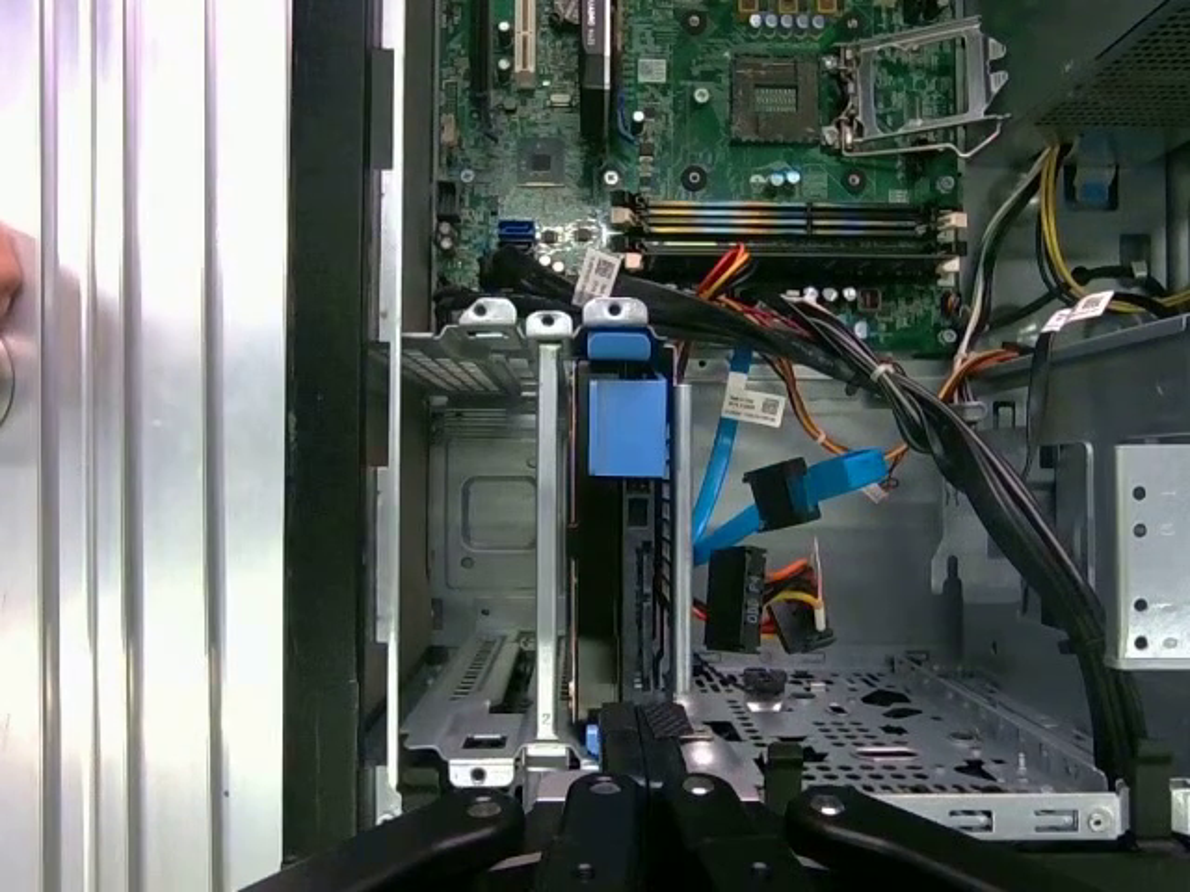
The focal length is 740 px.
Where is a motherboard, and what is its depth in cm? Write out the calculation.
Position in the image: (662, 134)
Edge pixels: (437, 177), (960, 177)
Span in the image = 960 − 437 = 523 px
Actual span ≈ 24.5 cm
Distance = focal length × actual span / span in the image = 740 × 24.5 / 523 = 34.7 cm
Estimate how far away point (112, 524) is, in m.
0.36
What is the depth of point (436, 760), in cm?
19.5
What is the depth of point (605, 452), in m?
0.20
